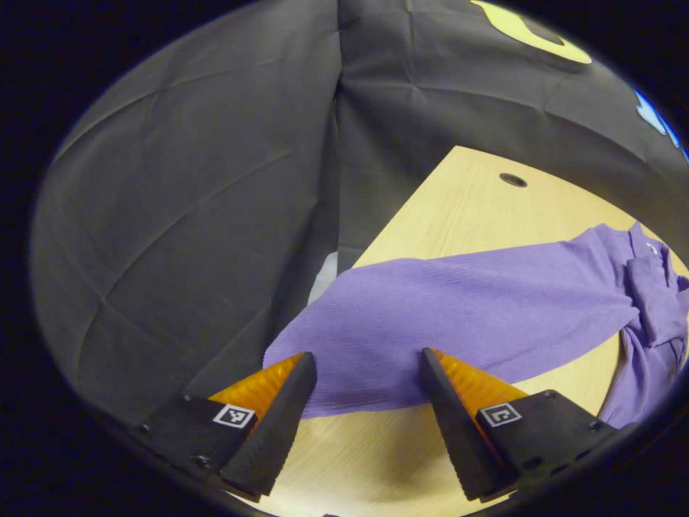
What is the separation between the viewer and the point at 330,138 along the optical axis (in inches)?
28.33

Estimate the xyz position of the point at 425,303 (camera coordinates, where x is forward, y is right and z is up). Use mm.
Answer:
(168, 63, -40)

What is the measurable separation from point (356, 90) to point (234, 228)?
0.636 meters

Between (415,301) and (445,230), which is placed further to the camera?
(445,230)

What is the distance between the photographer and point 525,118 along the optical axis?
33.0 centimetres

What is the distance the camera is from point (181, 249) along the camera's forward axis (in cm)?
45.2

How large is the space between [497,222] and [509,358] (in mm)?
207

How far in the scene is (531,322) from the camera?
138 millimetres

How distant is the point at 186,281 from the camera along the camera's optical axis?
47.8 centimetres

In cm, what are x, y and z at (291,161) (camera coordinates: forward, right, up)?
(63.8, -16.9, 33.6)

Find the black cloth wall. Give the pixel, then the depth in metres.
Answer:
(198, 216), 0.466 metres

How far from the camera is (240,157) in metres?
0.493

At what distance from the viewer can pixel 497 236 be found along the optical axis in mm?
233

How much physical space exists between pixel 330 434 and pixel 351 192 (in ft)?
2.941

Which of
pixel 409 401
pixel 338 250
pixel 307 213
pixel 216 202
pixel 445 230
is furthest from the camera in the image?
pixel 338 250

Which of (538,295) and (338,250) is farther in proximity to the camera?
(338,250)

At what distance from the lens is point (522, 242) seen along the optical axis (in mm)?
221

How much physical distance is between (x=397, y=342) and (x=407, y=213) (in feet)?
0.625
